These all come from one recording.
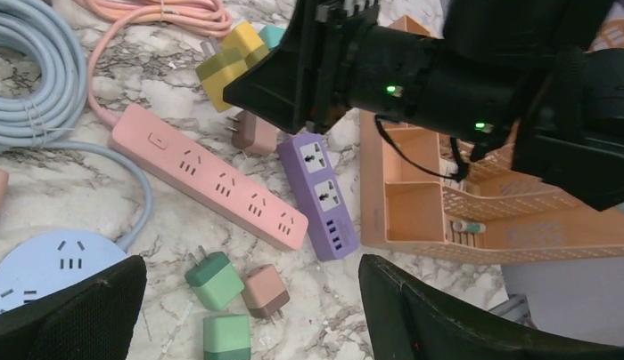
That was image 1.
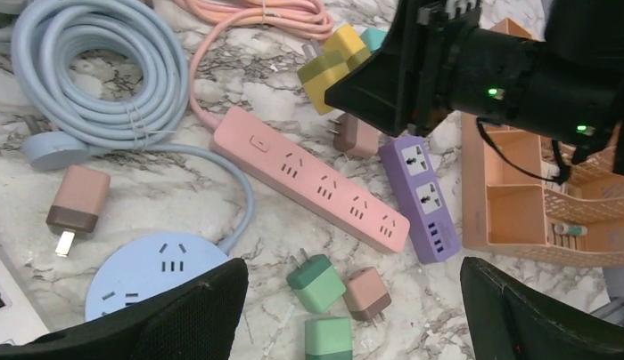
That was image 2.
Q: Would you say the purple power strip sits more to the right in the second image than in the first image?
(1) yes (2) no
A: 1
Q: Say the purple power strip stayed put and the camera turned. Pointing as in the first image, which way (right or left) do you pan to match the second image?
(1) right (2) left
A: 2
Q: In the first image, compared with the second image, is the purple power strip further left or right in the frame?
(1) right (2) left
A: 2
